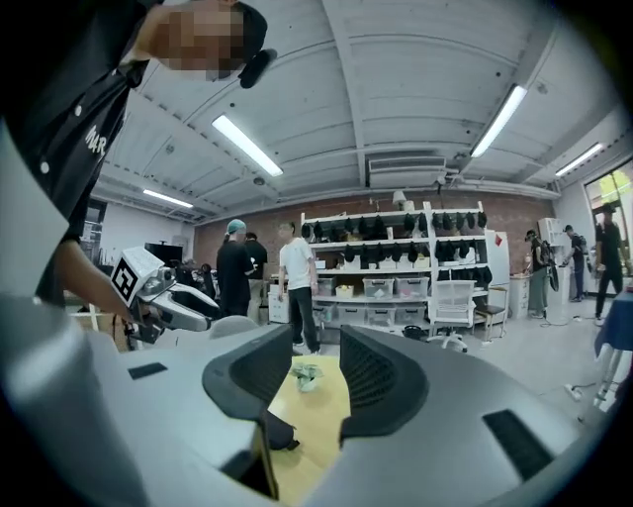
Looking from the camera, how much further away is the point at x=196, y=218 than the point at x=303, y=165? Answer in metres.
1.82
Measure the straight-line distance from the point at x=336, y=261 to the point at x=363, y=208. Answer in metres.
1.25
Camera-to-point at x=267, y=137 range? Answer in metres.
1.81
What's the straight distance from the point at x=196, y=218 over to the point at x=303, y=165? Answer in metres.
4.39
